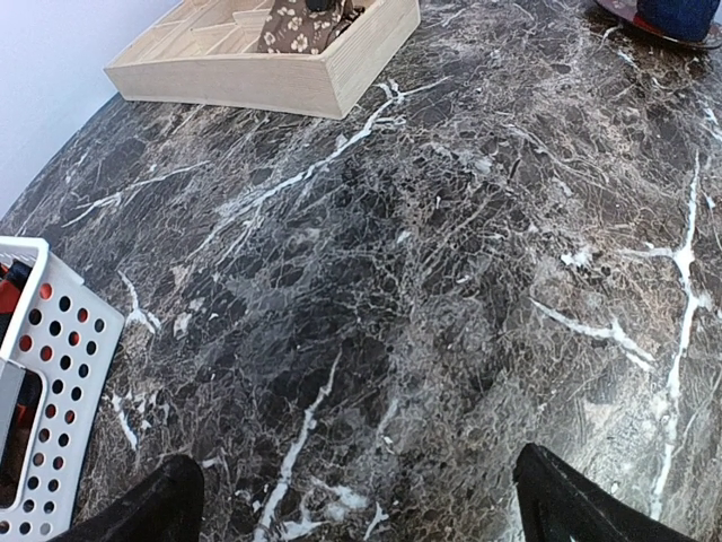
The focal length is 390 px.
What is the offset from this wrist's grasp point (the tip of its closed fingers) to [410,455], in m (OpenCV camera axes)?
(0.023, 0.025, 0.062)

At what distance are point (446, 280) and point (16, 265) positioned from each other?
0.864 ft

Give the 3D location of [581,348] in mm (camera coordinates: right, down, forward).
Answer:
(107, 35, 157)

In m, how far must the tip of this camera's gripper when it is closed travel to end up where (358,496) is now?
0.072

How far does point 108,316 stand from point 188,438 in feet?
0.303

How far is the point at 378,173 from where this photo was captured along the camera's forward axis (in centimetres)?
23.1

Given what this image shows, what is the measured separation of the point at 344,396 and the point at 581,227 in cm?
15.3

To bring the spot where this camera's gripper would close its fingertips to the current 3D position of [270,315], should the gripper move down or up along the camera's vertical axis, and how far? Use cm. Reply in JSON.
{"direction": "up", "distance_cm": 3.1}

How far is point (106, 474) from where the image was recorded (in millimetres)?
176

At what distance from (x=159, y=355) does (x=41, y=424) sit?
8.4cm

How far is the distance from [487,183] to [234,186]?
166mm

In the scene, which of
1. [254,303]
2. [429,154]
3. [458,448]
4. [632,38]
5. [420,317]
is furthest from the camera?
[632,38]

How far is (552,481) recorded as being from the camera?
0.237ft

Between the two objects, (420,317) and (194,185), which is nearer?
(420,317)

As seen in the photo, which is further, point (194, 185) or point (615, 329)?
point (194, 185)

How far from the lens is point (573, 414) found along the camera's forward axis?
14.4 cm

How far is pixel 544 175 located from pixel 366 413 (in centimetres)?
16.6

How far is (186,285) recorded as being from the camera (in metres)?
0.224

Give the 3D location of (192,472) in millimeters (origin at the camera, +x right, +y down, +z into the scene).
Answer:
(-43, 53, 88)

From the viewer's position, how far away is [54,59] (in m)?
0.334

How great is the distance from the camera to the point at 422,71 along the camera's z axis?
10.77 inches

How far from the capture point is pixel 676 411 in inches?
5.07

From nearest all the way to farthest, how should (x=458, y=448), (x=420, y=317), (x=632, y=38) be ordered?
(x=458, y=448) → (x=420, y=317) → (x=632, y=38)

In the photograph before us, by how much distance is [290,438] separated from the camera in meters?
0.168

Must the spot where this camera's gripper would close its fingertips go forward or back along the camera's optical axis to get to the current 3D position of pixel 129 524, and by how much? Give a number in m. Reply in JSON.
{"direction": "back", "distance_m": 0.035}

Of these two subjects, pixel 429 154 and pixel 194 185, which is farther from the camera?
pixel 194 185

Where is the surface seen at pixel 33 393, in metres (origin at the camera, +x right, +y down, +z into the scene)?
(-0.166, 0.063, 0.148)
